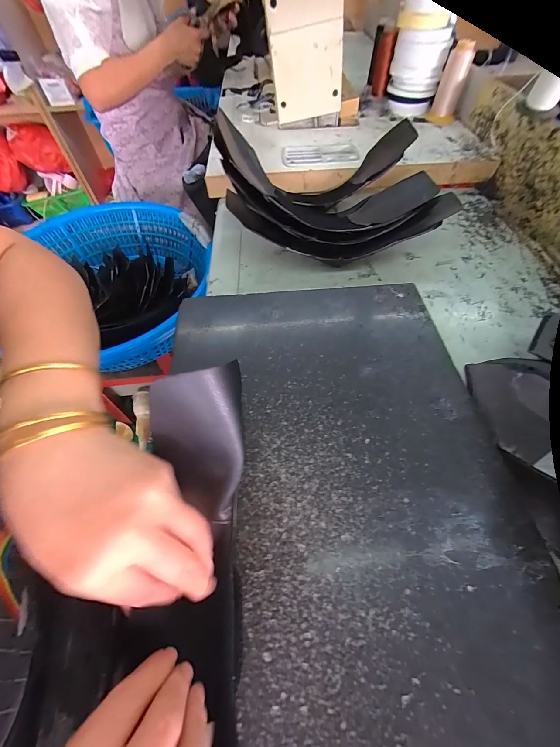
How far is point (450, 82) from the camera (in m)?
0.564
